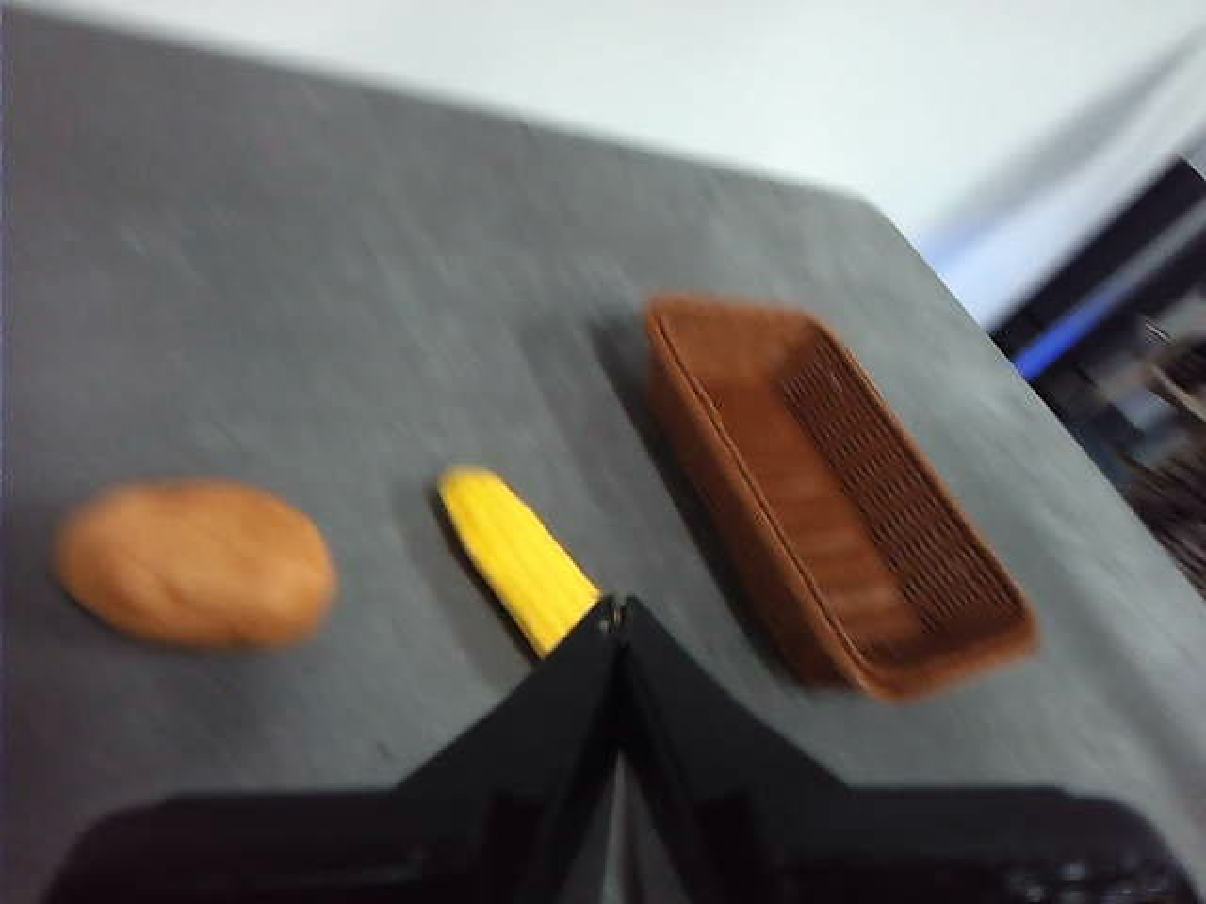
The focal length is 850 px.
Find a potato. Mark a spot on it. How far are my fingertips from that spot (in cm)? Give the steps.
Where the fingertips would meet: at (616, 625), depth ~ 13.3 cm
Potato: at (195, 562), depth ~ 30.5 cm
Ahead = object depth - fingertip depth = 30.5 - 13.3 = 17.2 cm
Right of the fingertips ~ -14.9 cm
Down from the fingertips ~ 1.2 cm
Distance = sqrt(ahead**2 + right**2 + down**2) = sqrt(17.2**2 + (-14.9)**2 + 1.2**2) = 22.8 cm
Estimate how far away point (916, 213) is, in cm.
120.6
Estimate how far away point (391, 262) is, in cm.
56.2
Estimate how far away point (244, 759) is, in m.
0.321
